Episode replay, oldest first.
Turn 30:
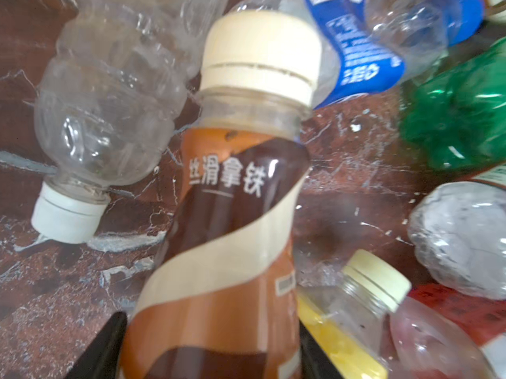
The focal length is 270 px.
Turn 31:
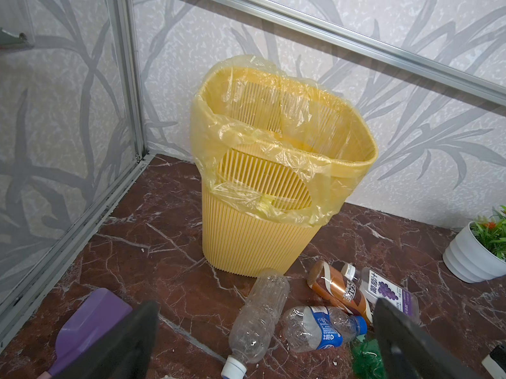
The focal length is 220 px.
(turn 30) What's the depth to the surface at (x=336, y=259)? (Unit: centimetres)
It's 20.2cm away.
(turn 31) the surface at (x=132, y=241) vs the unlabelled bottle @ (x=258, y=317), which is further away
The surface at (x=132, y=241).
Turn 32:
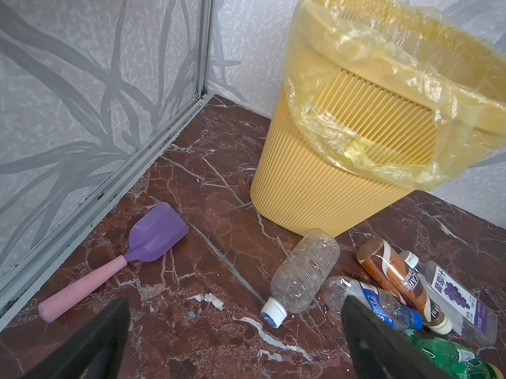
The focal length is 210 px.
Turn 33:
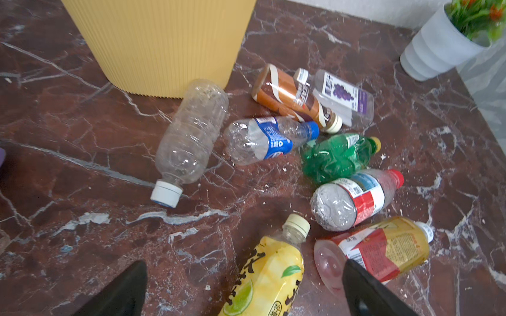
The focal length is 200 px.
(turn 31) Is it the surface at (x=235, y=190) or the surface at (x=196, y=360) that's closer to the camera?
The surface at (x=235, y=190).
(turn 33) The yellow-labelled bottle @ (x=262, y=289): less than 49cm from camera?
yes
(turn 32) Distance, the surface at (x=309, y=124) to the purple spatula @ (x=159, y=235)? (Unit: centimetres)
Looks like 26.7cm.
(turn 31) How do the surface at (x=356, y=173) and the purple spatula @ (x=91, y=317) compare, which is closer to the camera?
The surface at (x=356, y=173) sits closer.
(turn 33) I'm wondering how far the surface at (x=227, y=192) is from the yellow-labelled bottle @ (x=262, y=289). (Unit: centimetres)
They're about 12.4cm apart.
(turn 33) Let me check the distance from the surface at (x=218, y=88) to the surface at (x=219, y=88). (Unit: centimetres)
Estimated: 0.2cm.
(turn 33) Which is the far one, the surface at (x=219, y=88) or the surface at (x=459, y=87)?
The surface at (x=459, y=87) is farther.
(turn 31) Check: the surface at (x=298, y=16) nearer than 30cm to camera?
no
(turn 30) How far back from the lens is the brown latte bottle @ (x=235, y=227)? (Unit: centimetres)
6.2cm or so.
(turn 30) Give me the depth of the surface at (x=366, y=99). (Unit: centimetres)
The surface at (x=366, y=99) sits about 19.8cm away.
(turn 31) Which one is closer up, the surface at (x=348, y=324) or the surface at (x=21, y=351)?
The surface at (x=21, y=351) is the nearer one.
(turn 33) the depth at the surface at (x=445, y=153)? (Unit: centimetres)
The surface at (x=445, y=153) sits about 46.8cm away.
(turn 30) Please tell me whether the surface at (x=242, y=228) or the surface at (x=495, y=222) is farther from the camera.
the surface at (x=495, y=222)
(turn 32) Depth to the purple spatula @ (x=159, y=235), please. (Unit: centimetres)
It's about 32.9cm away.
